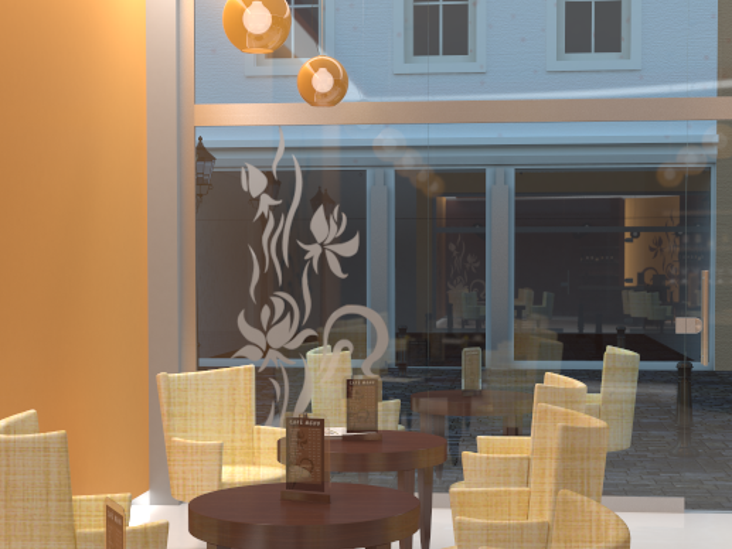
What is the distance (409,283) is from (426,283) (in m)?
0.11

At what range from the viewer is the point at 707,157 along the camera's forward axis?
792 centimetres

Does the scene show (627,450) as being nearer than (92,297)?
No

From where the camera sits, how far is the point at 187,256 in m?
8.32

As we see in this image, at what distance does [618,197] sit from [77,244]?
3372 mm

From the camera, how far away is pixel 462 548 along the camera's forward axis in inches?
173

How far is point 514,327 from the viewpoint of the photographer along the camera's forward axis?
8069mm

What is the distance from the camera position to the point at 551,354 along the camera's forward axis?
8044mm

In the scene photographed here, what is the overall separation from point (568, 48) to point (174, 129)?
259 cm

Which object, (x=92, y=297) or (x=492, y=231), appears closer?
(x=92, y=297)

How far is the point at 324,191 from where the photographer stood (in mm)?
8220

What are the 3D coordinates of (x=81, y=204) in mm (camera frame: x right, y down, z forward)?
(-1585, -389, 7048)

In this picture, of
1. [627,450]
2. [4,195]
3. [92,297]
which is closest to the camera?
[4,195]

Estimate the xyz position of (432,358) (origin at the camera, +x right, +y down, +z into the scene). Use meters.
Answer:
(0.43, 0.55, 8.13)

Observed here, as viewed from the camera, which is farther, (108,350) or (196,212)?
(196,212)

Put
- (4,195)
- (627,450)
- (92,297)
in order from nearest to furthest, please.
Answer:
(4,195)
(92,297)
(627,450)

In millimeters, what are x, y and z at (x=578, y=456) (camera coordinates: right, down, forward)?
(745, 638, 4368)

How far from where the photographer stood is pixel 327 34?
822cm

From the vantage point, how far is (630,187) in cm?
798

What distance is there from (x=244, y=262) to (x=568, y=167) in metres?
2.20

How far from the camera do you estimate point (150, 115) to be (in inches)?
326

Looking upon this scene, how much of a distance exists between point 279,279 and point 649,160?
250 centimetres

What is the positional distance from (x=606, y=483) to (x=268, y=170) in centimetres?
299
